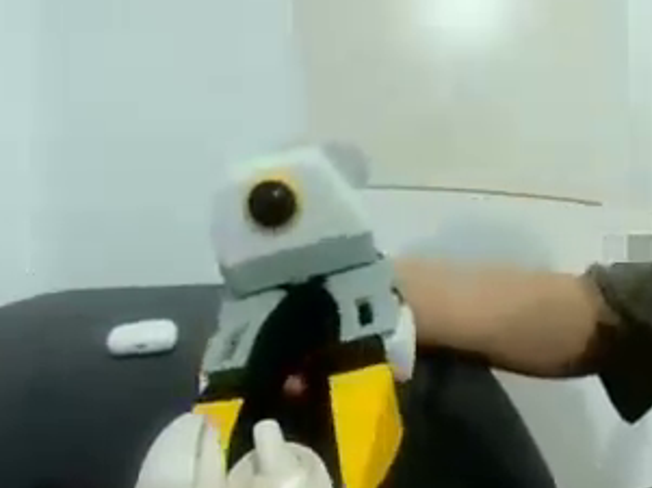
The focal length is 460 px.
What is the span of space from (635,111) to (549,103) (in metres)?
0.17

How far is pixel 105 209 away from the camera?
2.314ft

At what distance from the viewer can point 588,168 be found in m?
0.64

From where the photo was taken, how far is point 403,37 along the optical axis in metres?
0.64

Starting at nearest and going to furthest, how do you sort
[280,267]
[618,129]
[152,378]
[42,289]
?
[280,267], [152,378], [618,129], [42,289]

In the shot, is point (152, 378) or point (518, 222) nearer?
point (152, 378)

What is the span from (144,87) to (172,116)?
74 mm

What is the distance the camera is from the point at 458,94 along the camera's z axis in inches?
25.44

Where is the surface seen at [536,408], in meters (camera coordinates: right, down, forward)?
(0.345, 0.245, 0.650)

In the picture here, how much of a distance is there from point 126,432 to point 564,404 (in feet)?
2.25

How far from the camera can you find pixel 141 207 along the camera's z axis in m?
0.70

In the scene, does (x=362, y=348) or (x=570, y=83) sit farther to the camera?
(x=570, y=83)

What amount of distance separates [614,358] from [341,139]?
48.6cm

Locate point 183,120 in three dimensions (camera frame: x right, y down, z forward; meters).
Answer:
(-0.216, -0.202, 0.680)

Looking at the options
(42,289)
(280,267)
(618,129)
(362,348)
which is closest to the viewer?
(362,348)

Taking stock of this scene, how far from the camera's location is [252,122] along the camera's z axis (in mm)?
674

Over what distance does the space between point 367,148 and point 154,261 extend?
1.236 ft

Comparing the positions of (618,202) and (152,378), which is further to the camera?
(618,202)

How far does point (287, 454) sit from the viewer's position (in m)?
0.10

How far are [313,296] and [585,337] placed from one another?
0.680 ft

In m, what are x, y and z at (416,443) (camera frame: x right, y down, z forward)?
(0.042, 0.086, 0.187)

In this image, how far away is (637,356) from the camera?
27.3cm

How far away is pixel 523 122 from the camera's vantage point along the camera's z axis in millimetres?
642
